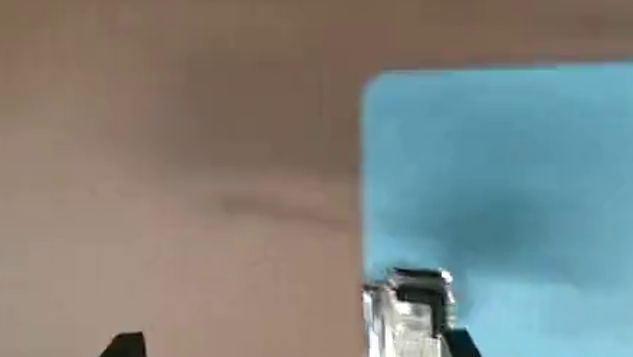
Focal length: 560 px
Question: What's the forward offset of the blue board at x=600, y=205 from the fingertips along the tool axis?
Answer: Roughly 0.7 cm

Question: Should the hand be moved left or right to match up with the blue board at x=600, y=205?
Answer: Right

